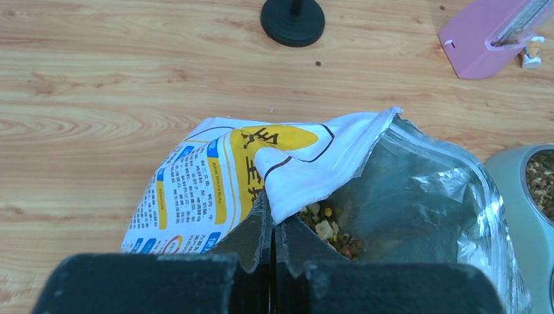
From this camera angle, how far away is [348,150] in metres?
0.144

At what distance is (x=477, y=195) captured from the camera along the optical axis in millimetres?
192

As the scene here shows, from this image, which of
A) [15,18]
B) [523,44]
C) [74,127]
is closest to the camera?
[74,127]

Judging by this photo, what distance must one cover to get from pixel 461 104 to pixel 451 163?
0.392 meters

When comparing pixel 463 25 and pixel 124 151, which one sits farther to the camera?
pixel 463 25

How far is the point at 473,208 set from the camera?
19.5 cm

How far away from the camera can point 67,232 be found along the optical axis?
1.177ft

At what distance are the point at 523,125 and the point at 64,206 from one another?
0.707m

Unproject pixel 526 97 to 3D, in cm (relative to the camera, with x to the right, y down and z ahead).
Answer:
(44.6, -10.6, 54.3)

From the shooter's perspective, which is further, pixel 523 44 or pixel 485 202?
pixel 523 44

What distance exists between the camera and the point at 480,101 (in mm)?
524

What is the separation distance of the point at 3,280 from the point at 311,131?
0.394 m

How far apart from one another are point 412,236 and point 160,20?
0.476 m

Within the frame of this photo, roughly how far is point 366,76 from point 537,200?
30.4 centimetres

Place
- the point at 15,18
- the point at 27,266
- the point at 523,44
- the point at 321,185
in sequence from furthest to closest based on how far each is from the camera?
the point at 523,44 > the point at 15,18 > the point at 27,266 > the point at 321,185

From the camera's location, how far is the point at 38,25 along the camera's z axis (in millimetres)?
454

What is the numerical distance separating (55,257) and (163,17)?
1.235 ft

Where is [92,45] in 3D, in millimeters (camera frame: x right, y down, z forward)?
(-276, -167, 455)

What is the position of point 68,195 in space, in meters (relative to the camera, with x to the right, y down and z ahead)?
(-0.258, 0.047, 0.374)

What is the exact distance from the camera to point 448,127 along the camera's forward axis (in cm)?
49.5

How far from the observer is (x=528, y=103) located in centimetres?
53.9

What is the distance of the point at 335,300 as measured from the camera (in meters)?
0.032
